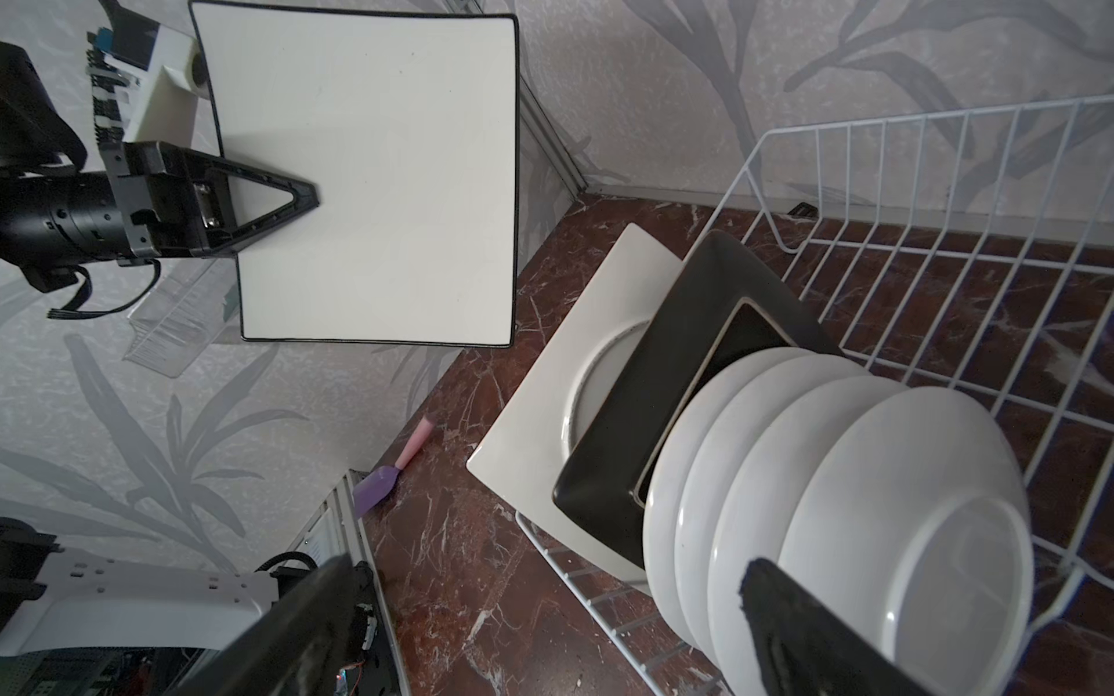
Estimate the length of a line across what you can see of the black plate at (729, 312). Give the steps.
Real size ≈ 19.9 cm
Edges: (567, 515), (784, 284)
Apparent size = √((784 − 567)² + (515 − 284)²) = 317 px
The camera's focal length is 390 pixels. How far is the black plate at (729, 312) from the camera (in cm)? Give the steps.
Depth = focal length × real size ÷ apparent size = 390 × 19.9 ÷ 317 = 24.5 cm
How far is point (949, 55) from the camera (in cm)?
31.3
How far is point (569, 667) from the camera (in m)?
0.378
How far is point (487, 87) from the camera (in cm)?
27.8
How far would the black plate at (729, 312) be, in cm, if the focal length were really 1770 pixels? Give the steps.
Depth = focal length × real size ÷ apparent size = 1770 × 19.9 ÷ 317 = 111.1 cm
